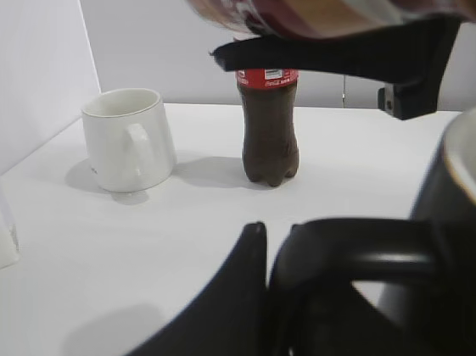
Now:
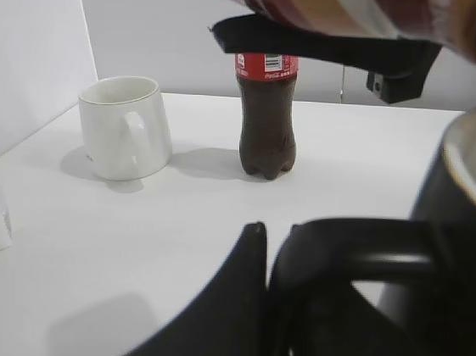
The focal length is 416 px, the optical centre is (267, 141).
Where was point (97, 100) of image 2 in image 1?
[100, 113]
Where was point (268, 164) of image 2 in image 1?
[272, 171]
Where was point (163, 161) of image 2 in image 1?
[167, 171]
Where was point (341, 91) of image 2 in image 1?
[343, 95]
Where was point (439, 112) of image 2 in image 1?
[441, 113]
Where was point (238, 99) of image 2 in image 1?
[240, 107]
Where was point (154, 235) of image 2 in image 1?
[160, 245]
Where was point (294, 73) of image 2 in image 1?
[294, 79]
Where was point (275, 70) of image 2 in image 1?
[275, 78]
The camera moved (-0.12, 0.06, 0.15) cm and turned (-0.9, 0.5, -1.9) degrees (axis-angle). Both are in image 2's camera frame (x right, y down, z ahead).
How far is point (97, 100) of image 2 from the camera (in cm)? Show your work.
Same point in image 1: (100, 113)
Lens distortion: small
Without the rotation = (100, 113) rotated by (0.9, -0.5, 1.9) degrees = (97, 101)
Shift in y = 101 - 100 = 1 px, too small to triangulate
Depth: about 44.7 cm
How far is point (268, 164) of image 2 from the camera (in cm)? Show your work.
Same point in image 1: (272, 171)
Lens distortion: small
Without the rotation = (272, 171) rotated by (0.9, -0.5, 1.9) degrees = (267, 165)
Shift in x = 267 - 268 = -1 px, too small to triangulate
Depth: about 43.2 cm
